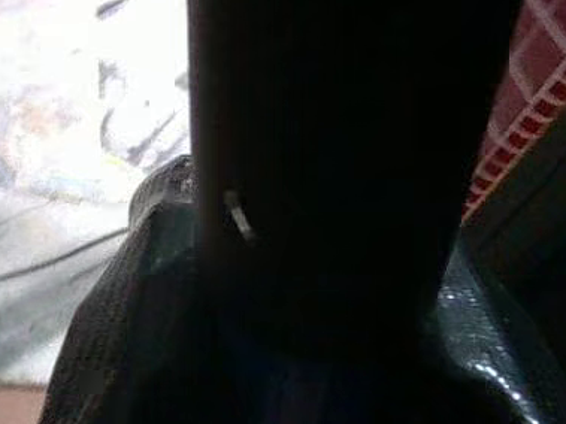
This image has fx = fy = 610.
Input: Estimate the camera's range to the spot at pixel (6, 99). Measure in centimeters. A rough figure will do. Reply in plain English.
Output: The spot at pixel (6, 99) appears at a camera distance of 104 cm.
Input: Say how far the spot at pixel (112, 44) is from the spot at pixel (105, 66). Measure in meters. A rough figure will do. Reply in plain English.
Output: A string stretched from the spot at pixel (112, 44) to the spot at pixel (105, 66) would measure 0.07 m.
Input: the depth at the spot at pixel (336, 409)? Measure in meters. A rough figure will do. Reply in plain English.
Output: The range from the camera to the spot at pixel (336, 409) is 0.07 m.
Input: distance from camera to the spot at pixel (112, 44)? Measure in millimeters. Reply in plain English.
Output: The estimated depth of the spot at pixel (112, 44) from the camera is 1197 mm.
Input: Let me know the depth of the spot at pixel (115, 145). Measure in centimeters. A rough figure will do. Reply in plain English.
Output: The distance from the camera to the spot at pixel (115, 145) is 105 cm.
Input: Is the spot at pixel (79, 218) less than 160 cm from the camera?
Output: yes
